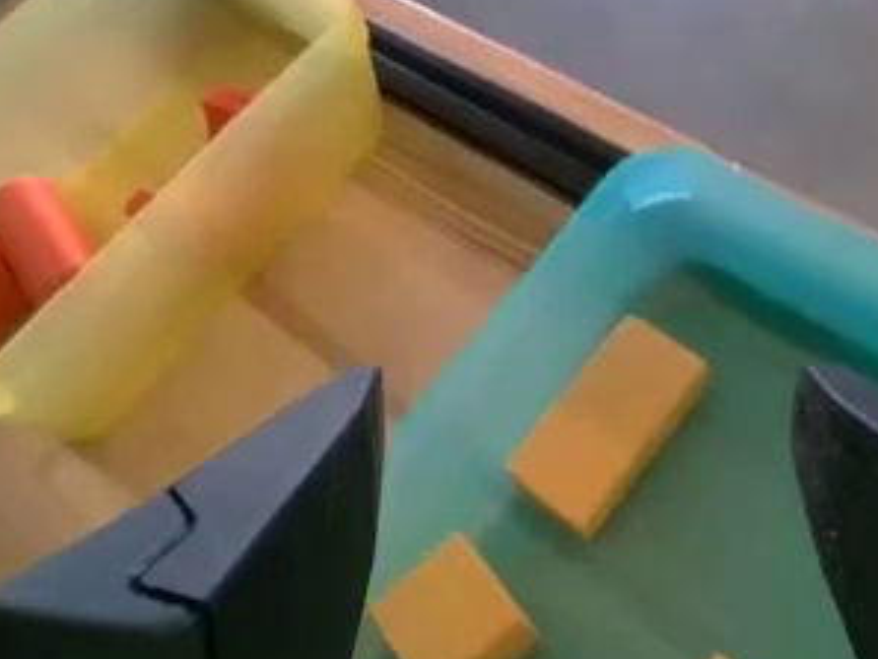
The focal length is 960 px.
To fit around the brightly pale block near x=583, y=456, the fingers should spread 3cm.
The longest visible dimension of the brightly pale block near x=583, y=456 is 6cm.
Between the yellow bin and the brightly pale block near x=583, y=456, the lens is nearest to the brightly pale block.
